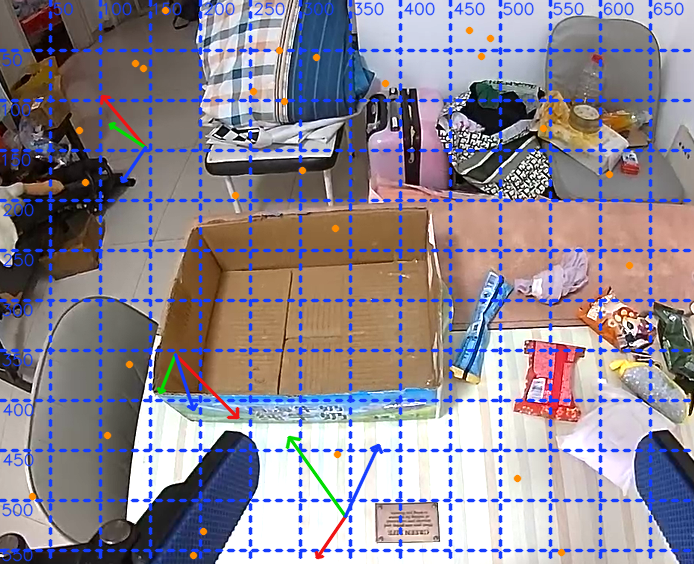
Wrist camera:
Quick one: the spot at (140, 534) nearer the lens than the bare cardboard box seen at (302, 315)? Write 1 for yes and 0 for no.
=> 1
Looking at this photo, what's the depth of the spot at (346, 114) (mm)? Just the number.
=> 1309
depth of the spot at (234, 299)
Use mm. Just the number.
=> 676
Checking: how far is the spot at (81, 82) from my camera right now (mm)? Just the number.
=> 3077
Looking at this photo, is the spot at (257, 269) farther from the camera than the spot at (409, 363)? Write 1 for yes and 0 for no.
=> 1
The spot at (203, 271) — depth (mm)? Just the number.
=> 649
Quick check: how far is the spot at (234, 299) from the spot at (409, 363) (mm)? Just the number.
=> 280
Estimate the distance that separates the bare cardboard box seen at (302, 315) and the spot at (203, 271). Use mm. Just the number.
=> 162
